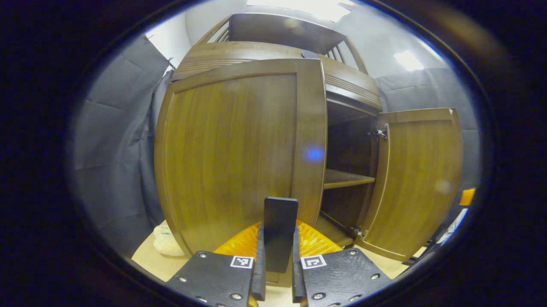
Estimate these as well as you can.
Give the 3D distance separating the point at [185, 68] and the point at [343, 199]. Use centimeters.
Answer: 72.2 centimeters.
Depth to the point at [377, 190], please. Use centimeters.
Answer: 33.4 centimeters.
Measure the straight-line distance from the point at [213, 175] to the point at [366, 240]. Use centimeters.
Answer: 56.2 centimeters.
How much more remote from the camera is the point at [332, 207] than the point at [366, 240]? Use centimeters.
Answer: 24.0 centimeters.
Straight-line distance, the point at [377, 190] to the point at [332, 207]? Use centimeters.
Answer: 28.1 centimeters.
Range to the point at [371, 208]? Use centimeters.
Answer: 34.4 centimeters.
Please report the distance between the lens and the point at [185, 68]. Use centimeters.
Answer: 18.9 centimeters.
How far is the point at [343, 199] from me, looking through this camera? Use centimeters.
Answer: 49.8 centimeters.
